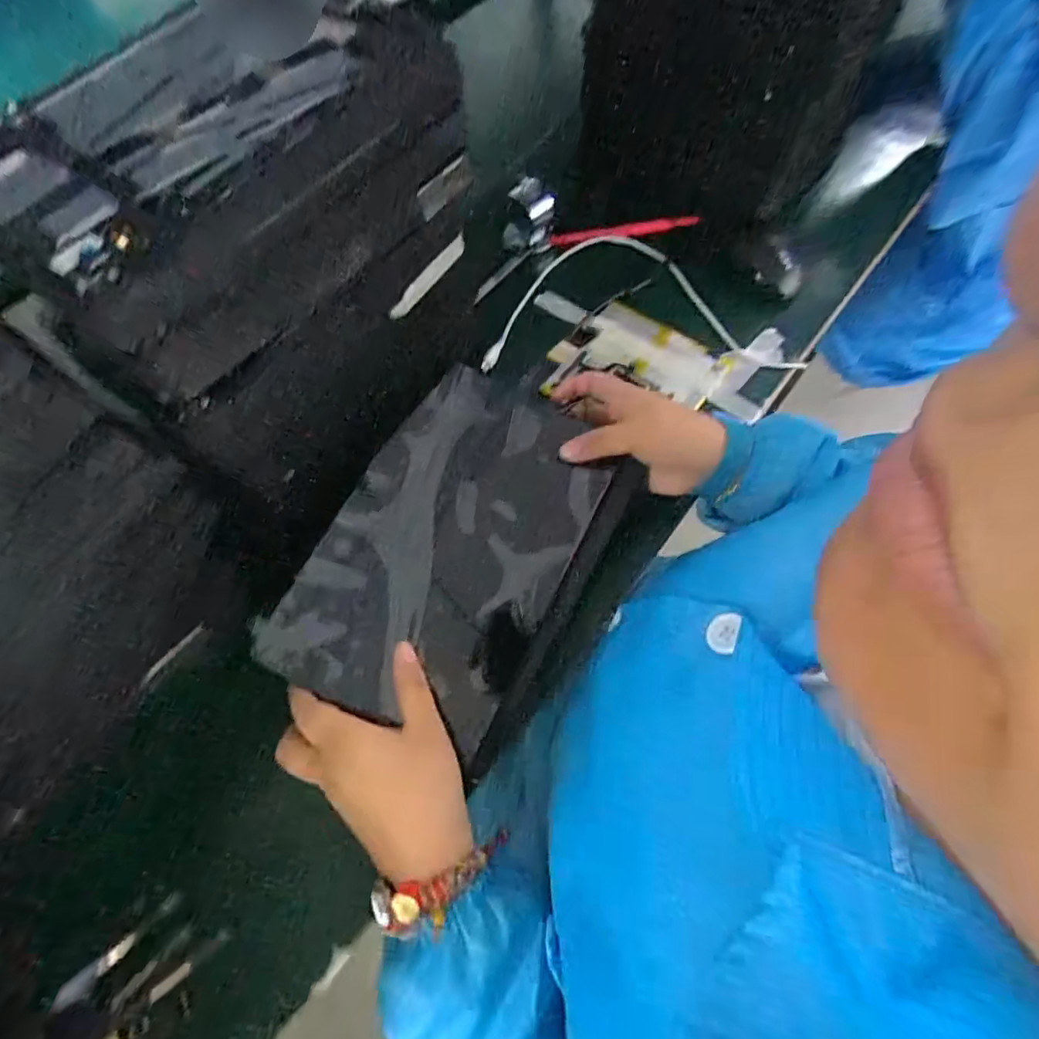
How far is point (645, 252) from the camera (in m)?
0.514
